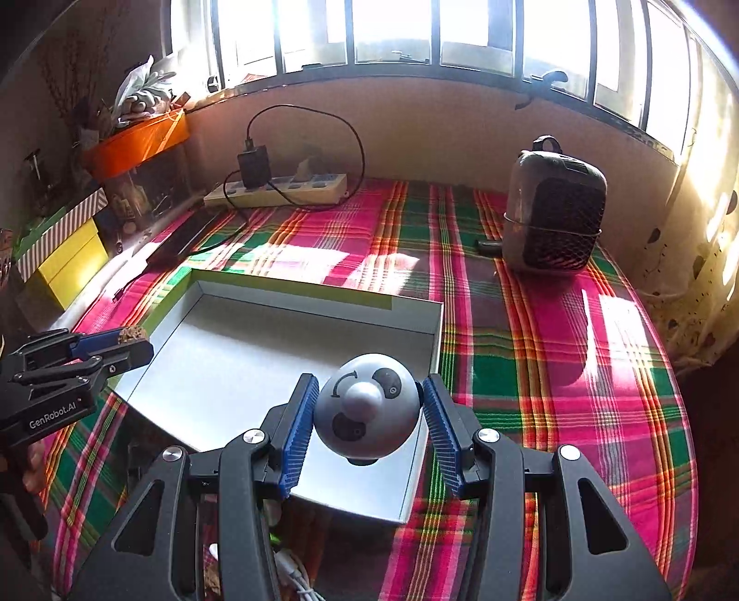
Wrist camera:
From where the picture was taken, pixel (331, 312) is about 9.2 inches away.
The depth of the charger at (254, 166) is 15.8 inches.
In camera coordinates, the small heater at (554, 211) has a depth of 8.5 inches.
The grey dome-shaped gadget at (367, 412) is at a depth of 3.9 inches.
